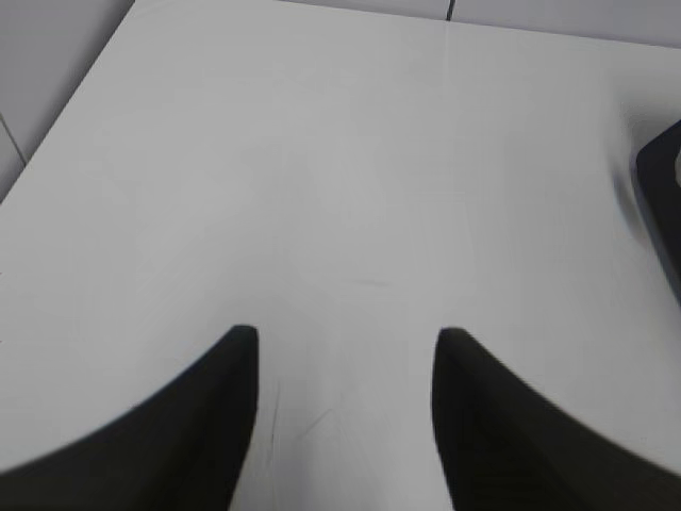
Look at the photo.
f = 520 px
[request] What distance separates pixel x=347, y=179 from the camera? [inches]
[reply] Depth: 19 in.
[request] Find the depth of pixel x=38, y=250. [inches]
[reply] It's 16 in away.
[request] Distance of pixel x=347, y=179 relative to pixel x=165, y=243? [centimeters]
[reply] Somewhere around 17 cm.
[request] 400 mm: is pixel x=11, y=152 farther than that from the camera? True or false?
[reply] true
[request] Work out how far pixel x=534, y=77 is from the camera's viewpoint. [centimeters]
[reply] Looks like 61 cm.
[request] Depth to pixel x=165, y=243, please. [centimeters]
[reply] Estimated at 43 cm.
